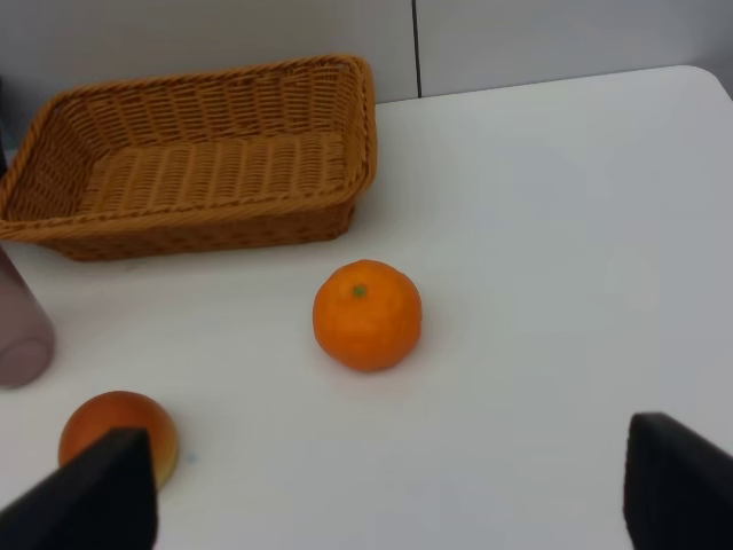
Query: Nearest to the fingers out of the orange and the orange-tan basket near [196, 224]?
a) the orange
b) the orange-tan basket
Result: a
